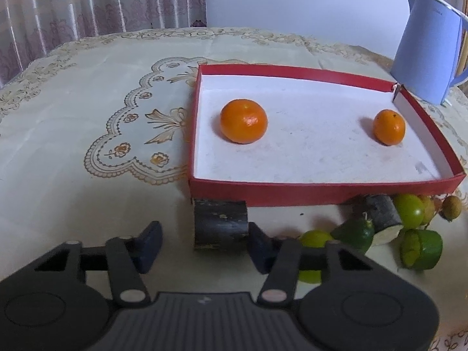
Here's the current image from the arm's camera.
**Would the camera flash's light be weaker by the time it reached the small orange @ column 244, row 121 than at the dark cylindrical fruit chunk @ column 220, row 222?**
Yes.

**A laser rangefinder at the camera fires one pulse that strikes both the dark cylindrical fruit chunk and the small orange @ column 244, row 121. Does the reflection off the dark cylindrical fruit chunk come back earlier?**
Yes.

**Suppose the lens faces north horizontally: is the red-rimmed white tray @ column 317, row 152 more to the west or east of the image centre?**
East.

